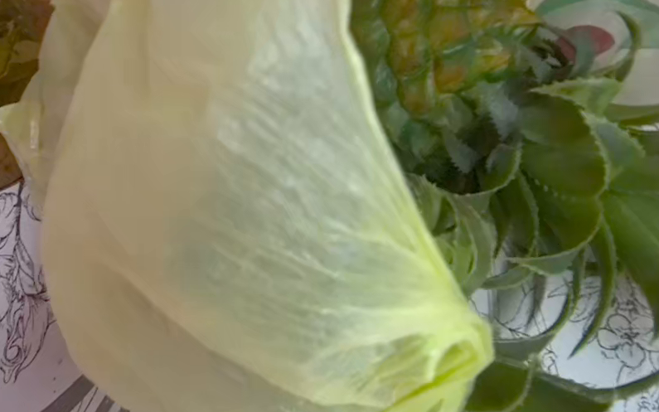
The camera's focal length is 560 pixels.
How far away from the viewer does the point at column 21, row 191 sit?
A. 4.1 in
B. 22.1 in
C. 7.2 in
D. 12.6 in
D
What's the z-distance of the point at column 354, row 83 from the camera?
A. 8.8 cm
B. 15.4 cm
A
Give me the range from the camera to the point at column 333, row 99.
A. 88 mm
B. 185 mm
A
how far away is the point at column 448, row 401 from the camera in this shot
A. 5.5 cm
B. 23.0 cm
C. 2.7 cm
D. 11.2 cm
D
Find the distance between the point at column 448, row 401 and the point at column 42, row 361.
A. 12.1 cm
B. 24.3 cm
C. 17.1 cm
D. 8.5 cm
B
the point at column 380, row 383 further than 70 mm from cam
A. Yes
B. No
A
